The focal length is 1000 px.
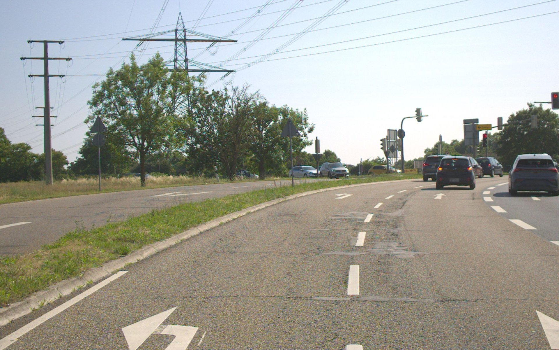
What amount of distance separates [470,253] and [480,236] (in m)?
3.39

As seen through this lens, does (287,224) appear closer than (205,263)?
No

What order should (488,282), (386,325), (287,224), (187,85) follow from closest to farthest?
1. (386,325)
2. (488,282)
3. (287,224)
4. (187,85)

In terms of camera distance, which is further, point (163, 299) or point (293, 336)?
point (163, 299)

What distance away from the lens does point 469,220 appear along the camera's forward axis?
2360 centimetres

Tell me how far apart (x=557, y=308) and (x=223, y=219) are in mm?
12728

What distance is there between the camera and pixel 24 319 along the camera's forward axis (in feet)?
30.7

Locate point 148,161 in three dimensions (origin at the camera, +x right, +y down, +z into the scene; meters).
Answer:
(-7.05, -0.56, 54.30)

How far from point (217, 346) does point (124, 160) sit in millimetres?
47771

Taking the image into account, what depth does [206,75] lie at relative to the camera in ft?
180

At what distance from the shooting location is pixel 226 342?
326 inches

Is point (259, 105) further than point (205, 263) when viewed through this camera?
Yes

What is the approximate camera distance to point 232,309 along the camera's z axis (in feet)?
32.8

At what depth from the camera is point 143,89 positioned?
5286 centimetres

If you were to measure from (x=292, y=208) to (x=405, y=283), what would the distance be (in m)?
16.3

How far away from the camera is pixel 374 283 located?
1218cm

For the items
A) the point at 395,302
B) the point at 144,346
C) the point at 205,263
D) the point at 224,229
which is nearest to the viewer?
the point at 144,346

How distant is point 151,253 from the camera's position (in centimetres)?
1492

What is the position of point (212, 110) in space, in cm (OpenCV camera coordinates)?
(-442, -413, 6813)

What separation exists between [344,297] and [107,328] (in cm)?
300

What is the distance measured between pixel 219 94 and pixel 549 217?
137 feet

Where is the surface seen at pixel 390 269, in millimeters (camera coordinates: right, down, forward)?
(1548, 1329, 13630)

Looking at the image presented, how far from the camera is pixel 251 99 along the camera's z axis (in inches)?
2528
